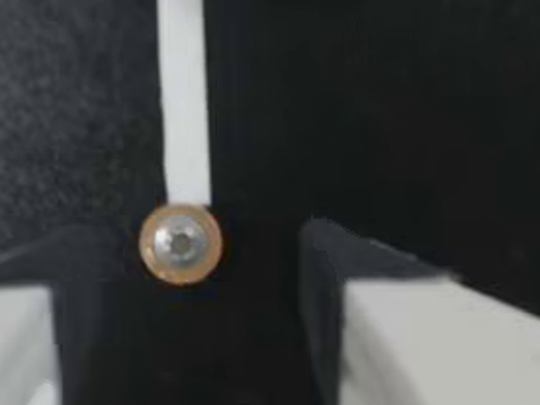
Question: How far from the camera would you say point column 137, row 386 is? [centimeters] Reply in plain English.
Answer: Somewhere near 25.8cm.

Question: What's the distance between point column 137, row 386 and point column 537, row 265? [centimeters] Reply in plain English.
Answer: I'd say 8.6cm.

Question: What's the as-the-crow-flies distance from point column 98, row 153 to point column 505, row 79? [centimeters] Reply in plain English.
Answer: ~8.5cm

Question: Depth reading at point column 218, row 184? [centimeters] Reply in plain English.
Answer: Somewhere near 26.0cm.

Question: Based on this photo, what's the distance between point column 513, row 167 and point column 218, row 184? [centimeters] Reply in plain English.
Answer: I get 6.1cm.

